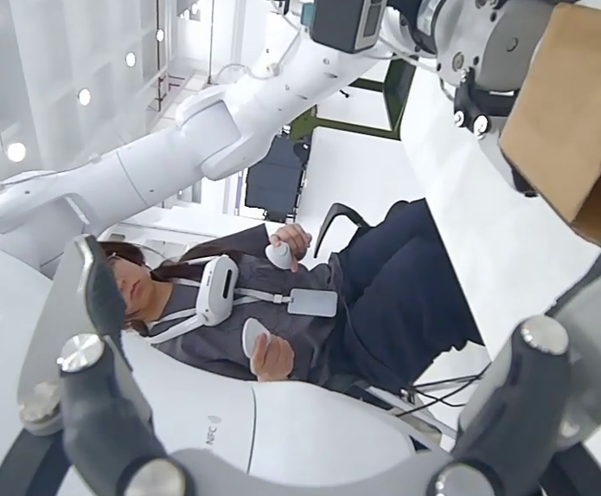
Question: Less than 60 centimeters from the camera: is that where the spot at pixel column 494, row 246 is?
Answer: yes

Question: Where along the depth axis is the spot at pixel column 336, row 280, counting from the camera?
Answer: 99.2 centimeters

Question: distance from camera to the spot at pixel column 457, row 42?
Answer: 24.4 centimeters

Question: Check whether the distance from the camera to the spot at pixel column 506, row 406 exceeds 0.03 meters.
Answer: yes

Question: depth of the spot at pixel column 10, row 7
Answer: 440.2 centimeters

